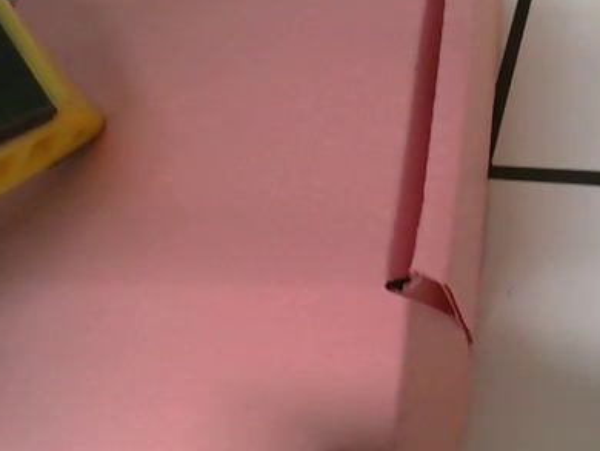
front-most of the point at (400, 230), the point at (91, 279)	The point at (400, 230)
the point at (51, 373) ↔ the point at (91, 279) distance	2.1cm
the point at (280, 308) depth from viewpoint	10.9cm
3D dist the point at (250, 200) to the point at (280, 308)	2.4cm
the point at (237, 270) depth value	11.7cm
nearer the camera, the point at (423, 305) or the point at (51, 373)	The point at (423, 305)
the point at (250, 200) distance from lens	12.2cm
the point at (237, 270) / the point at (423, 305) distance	3.6cm
